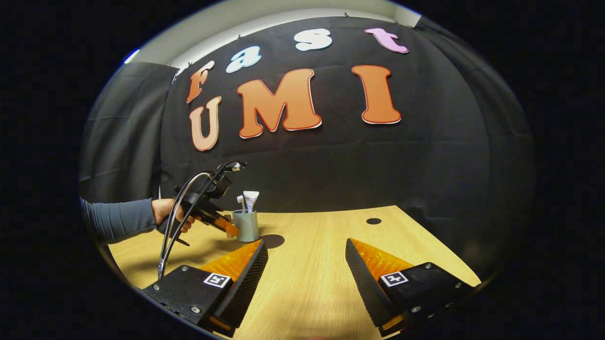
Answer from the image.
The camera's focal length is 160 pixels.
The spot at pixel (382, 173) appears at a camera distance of 20.5 inches.
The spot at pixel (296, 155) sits 23.1 inches from the camera.
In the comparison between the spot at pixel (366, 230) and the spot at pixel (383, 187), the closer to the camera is the spot at pixel (366, 230).
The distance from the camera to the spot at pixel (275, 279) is 8.7 inches.
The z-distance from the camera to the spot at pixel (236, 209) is 28.2 inches.
